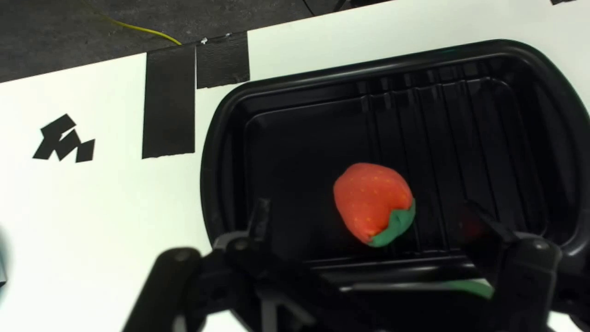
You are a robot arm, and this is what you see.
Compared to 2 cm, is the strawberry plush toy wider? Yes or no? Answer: Yes
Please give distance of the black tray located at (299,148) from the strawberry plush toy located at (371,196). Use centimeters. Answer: Approx. 8.1 cm
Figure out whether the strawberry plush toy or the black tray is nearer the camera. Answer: The strawberry plush toy
